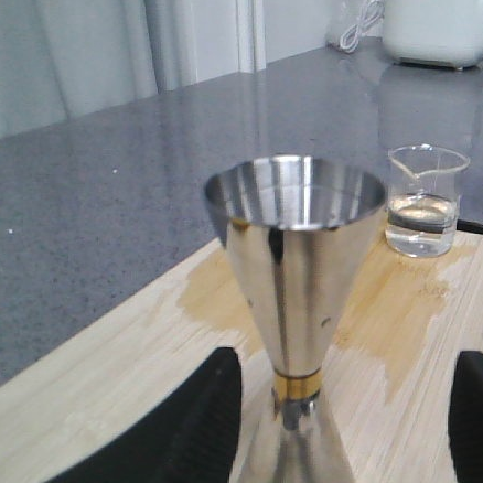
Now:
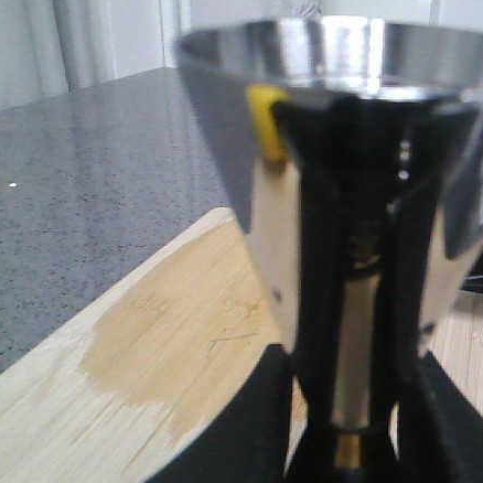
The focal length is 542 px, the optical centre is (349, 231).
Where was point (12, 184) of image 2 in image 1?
[115, 170]
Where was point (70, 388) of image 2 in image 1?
[170, 317]
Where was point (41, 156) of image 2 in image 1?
[137, 147]
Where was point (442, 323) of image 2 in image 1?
[468, 289]
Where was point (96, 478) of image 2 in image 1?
hidden
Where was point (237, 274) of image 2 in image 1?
hidden
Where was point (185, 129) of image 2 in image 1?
[257, 127]
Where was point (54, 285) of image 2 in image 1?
[152, 248]
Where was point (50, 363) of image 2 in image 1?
[155, 299]
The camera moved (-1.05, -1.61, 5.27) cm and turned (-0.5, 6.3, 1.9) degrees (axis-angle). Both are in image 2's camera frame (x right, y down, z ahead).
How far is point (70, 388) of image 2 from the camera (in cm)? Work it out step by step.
Match in image 1: (170, 317)
Lens distortion: small
Corrected for the turn = (170, 317) rotated by (0.5, -6.3, -1.9) degrees = (105, 323)
Shift in y = 323 - 388 = -65 px
Pixels from centre = 323 - 231 = 92 px
Depth = (focal length * move down - pixels from centre * move ahead) / shift = (542 * (-1.61) - 92 * 5.27) / (-65) = (-872.62 - 484.84) / (-65) = -1357.46 / (-65) = 20.9 cm
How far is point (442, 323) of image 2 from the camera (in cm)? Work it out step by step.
Match in image 1: (468, 289)
Lens distortion: small
Corrected for the turn = (468, 289) rotated by (0.5, -6.3, -1.9) degrees = (408, 280)
Shift in y = 280 - 323 = -43 px
Pixels from centre = 280 - 231 = 49 px
Depth = (focal length * move down - pixels from centre * move ahead) / shift = (542 * (-1.61) - 49 * 5.27) / (-43) = (-872.62 - 258.23) / (-43) = -1130.85 / (-43) = 26.3 cm
